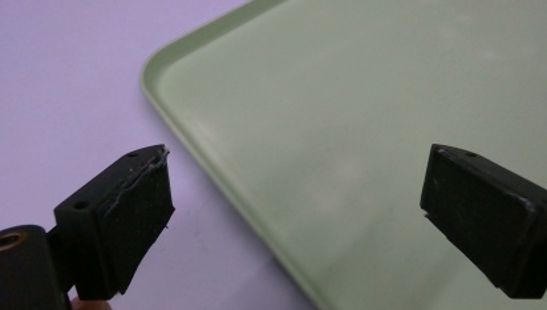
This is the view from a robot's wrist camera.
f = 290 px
the depth at the spot at pixel x=37, y=41?
Answer:
23.7 centimetres.
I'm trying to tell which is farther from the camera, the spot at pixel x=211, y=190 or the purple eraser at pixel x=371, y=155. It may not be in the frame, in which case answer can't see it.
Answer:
can't see it
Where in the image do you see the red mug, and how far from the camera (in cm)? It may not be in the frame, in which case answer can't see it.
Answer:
can't see it
